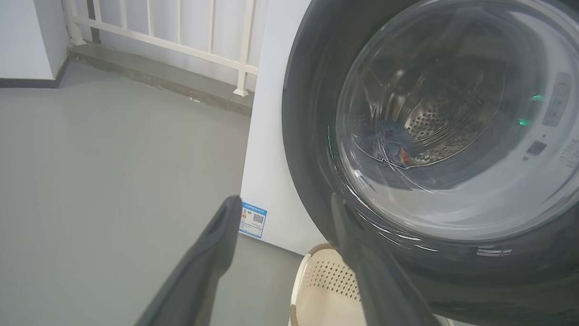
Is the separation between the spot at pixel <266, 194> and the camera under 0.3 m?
no
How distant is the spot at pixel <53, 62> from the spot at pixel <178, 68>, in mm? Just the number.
523
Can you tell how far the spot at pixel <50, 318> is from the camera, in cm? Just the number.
39.2
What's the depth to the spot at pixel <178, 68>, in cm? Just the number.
122.3
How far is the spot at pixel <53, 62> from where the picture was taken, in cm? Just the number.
97.6
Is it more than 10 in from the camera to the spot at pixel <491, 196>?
yes
